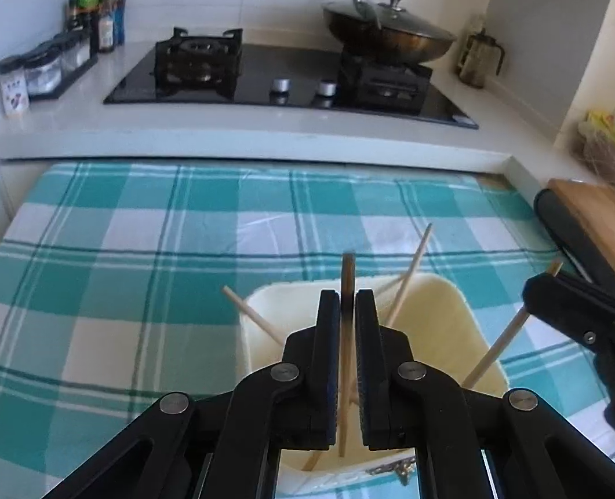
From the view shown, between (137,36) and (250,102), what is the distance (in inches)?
23.49

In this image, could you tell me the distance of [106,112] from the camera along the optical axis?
0.507 meters

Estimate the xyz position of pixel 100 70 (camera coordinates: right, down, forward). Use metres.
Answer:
(-0.488, -0.388, 0.644)

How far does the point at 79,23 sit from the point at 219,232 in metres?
0.732

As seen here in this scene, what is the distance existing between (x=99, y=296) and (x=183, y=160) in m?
0.266

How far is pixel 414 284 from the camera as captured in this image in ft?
0.858

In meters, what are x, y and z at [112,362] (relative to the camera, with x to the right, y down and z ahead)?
(-0.188, 0.111, 0.295)

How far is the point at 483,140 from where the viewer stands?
0.630 meters

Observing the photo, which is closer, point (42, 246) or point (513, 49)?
point (42, 246)

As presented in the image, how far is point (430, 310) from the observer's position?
0.260 m

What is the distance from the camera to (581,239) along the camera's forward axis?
1.456 feet

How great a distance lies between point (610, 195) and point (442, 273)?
468mm

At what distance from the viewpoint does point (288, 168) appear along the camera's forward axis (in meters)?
0.547

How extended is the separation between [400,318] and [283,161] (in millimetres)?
364

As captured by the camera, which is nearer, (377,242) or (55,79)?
(377,242)

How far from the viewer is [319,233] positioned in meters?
0.461

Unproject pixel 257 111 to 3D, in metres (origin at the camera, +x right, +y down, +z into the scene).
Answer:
(-0.088, -0.229, 0.564)

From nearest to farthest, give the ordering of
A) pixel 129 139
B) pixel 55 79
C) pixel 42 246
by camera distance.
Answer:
pixel 42 246 → pixel 129 139 → pixel 55 79

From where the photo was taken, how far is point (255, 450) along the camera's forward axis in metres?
0.059

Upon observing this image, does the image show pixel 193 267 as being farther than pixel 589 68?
No

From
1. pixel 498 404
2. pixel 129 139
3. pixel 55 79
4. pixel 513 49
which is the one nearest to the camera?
pixel 498 404

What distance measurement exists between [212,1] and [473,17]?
2.713ft

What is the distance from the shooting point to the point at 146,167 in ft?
1.646
